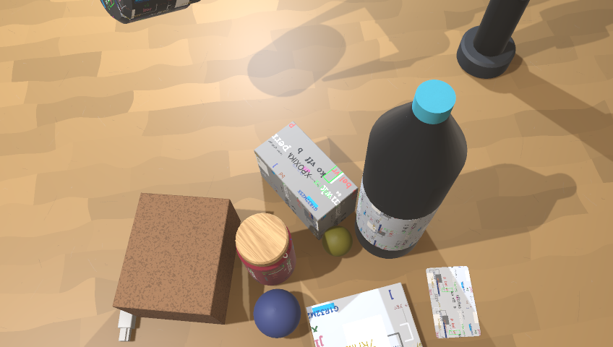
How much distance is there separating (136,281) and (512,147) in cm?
53.2

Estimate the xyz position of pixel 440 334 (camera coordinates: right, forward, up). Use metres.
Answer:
(0.163, 0.581, -0.196)

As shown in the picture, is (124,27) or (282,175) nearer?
(282,175)

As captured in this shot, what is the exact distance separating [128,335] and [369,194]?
349 millimetres

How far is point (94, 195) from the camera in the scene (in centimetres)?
67.6

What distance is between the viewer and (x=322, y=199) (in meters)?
0.573

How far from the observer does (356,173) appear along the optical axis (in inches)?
26.57

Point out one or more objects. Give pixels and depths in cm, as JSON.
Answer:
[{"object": "plug", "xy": [126, 325], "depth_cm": 58.6}, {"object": "box", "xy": [306, 179], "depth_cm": 58.5}, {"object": "ball", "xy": [337, 241], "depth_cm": 59.5}]

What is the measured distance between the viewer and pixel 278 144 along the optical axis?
607 millimetres

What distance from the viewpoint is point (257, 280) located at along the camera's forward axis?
0.595m

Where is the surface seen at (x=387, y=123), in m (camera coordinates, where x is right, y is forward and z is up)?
(0.070, 0.410, 0.043)

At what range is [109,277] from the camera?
0.626 metres

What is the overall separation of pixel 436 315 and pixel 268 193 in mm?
271

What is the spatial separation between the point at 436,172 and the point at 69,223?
512mm

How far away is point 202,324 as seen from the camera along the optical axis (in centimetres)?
59.7

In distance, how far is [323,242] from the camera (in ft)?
1.990

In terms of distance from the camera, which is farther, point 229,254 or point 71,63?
point 71,63

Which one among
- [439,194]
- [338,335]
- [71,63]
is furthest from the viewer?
[71,63]
